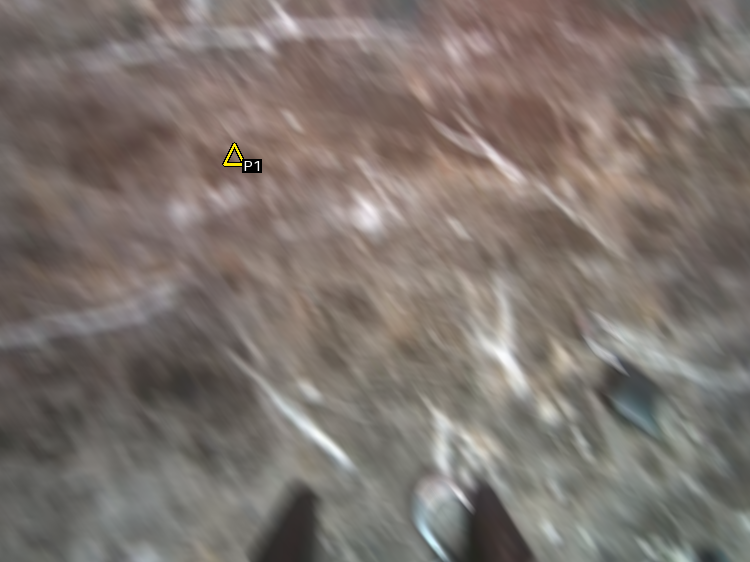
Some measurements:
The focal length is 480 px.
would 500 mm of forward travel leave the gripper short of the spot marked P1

Nope

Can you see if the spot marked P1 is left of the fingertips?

Yep

